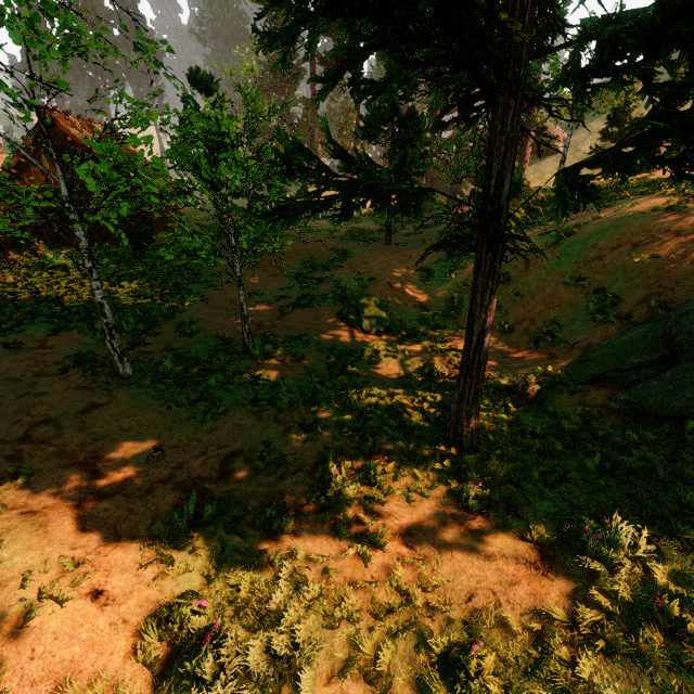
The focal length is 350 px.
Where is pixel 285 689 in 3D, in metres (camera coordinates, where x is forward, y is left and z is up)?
(3.39, 0.60, -3.34)

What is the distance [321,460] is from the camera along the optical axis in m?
6.45

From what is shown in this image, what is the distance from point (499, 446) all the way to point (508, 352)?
4635mm

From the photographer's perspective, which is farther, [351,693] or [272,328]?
[272,328]

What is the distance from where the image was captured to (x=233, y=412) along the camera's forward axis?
25.3 feet

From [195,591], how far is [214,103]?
23876mm

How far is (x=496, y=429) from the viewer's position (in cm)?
733

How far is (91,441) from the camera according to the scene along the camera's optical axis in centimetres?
679

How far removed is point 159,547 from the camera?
187 inches

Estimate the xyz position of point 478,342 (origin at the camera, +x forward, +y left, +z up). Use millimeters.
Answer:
(6000, -2278, 84)

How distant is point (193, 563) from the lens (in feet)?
15.1

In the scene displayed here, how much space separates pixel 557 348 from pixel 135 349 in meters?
12.4

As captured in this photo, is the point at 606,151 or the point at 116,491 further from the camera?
the point at 116,491

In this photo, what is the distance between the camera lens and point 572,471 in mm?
5812

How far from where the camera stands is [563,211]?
14.3 ft

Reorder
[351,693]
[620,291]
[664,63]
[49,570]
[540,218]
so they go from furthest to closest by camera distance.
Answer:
[540,218] > [620,291] > [664,63] > [49,570] > [351,693]

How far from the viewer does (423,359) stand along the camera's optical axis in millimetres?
10391

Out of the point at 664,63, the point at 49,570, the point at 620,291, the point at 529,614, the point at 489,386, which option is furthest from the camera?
the point at 620,291

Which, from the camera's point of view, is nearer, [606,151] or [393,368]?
[606,151]

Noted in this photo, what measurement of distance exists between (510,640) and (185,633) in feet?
11.2

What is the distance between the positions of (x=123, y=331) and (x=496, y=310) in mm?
13061

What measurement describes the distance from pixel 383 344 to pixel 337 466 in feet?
17.7

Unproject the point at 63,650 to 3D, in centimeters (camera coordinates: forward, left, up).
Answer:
(355, 290, -310)
